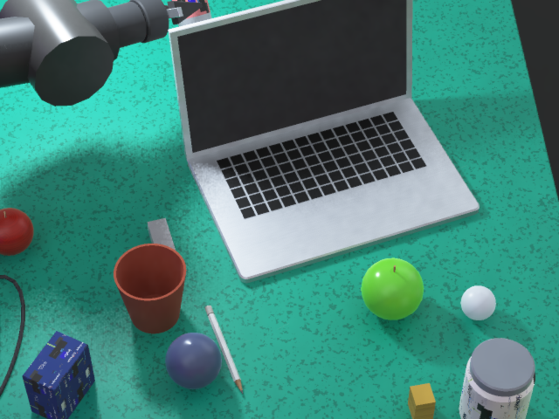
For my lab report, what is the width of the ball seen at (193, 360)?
0.07 metres
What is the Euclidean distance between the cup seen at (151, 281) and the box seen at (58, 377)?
0.20 metres
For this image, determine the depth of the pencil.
1.61 metres
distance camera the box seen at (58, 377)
1.50 metres
